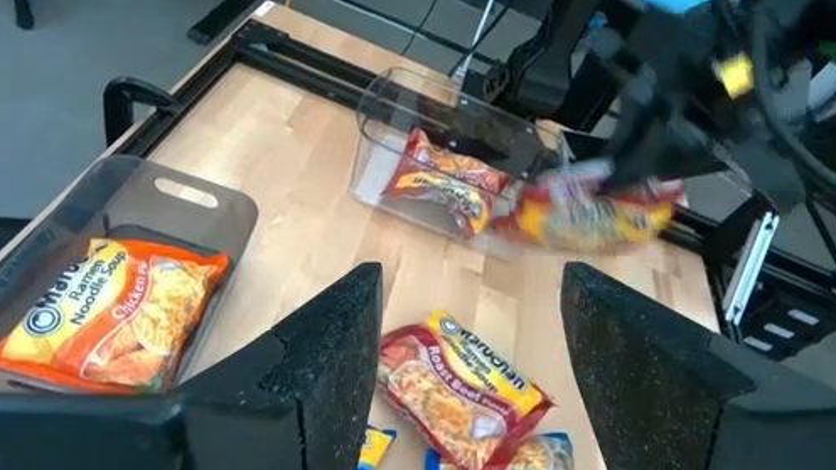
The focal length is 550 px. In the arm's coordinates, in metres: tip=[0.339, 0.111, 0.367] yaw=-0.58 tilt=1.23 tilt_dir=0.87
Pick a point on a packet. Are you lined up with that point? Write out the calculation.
Packet: pixel (472, 403)
Spot straight below the gripper: below the picture
Gap right in the picture ≈ 0.148 m
Gap up in the picture ≈ 0.159 m
Picture right, in the arm's axes = (cos(yaw), sin(yaw)) = (cos(-0.58), sin(-0.58)) = (0.836, -0.548)
Picture up, in the arm's axes = (-sin(yaw), cos(yaw)) = (0.548, 0.836)
Move = gap right · picture right + gap up · picture up = 0.148 · (0.836, -0.548) + 0.159 · (0.548, 0.836) = (0.211, 0.052) m
New position = tip + move = (0.339, 0.111) + (0.211, 0.052) = (0.550, 0.163) m
Distance to move = √(0.211² + 0.052²) = 0.217 m
Lined up (within 0.02 m)? 0.217 ≥ 0.02, so no
